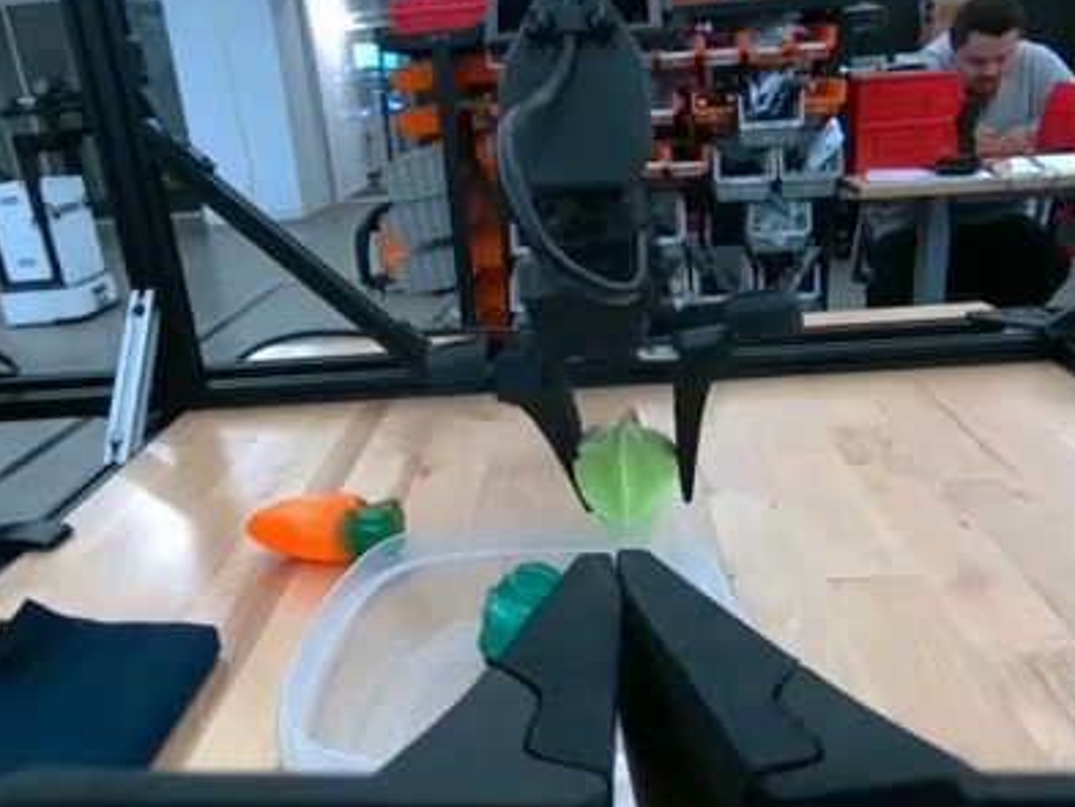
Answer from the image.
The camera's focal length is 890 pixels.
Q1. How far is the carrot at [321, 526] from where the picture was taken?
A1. ~50.1 cm

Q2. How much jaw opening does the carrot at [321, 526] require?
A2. ~4.0 cm

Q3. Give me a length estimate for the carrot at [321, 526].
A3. ~9.4 cm

